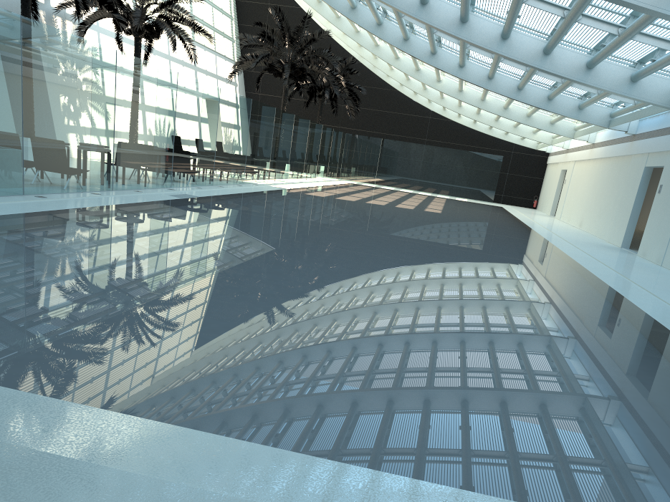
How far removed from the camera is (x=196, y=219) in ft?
36.6

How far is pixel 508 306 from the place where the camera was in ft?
24.4

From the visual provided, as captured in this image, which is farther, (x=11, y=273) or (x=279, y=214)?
(x=279, y=214)

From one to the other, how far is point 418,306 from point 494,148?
1337 inches

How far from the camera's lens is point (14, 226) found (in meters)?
7.87

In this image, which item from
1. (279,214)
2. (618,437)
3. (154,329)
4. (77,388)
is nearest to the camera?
(77,388)

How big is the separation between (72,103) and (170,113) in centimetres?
404

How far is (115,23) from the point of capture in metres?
21.9

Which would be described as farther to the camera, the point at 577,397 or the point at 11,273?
the point at 11,273

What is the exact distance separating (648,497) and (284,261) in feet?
19.0

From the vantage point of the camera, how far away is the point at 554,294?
882 centimetres

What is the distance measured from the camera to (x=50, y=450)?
2552 mm

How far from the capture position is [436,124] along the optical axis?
39.4 metres

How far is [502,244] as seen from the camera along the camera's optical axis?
1483 cm

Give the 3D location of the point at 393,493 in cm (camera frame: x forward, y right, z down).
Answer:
(264, 26, 107)

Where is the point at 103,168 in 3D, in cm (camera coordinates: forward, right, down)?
(1289, -461, -160)

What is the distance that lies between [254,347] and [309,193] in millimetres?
18372

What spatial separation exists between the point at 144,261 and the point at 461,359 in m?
3.78

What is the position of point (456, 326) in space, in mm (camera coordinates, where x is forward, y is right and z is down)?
(6067, 1177, 726)

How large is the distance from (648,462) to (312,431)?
194 centimetres

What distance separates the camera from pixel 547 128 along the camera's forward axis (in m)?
26.2

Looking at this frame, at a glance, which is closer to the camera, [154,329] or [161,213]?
[154,329]

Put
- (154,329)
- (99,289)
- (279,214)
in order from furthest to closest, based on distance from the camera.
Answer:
1. (279,214)
2. (99,289)
3. (154,329)
